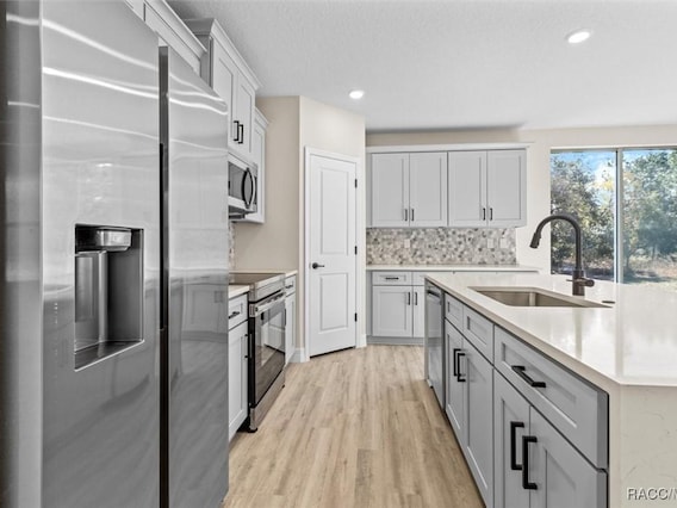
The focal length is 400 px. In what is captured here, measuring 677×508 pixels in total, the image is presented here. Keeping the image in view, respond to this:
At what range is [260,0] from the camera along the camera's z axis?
244 cm

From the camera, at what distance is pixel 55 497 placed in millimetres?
693

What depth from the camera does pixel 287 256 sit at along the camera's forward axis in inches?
157

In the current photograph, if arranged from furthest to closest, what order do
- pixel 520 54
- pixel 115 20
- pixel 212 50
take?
pixel 520 54 → pixel 212 50 → pixel 115 20

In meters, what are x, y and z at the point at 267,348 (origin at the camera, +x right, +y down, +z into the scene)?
(-0.46, 0.61, 2.60)

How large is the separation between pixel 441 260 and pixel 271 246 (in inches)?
96.3

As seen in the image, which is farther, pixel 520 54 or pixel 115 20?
pixel 520 54

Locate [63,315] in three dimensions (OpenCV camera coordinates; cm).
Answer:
(-48, 11, 70)

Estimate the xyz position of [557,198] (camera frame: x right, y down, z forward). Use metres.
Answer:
(2.89, -0.73, 5.37)

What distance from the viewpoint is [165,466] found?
1084 mm

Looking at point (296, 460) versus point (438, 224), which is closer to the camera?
point (296, 460)

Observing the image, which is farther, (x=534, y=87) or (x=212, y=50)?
(x=534, y=87)

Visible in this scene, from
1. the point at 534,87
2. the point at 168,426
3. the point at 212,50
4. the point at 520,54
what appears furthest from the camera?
the point at 534,87

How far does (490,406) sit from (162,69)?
153 centimetres

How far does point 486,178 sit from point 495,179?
10cm

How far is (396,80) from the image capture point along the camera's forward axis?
3634 mm

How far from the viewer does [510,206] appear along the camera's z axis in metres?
4.92

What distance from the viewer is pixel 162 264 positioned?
107 centimetres

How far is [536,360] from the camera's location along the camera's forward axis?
1.05 meters

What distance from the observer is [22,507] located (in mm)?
660

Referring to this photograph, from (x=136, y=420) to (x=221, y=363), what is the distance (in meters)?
0.54

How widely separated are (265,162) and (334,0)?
185 centimetres

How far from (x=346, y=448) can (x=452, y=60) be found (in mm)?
2941
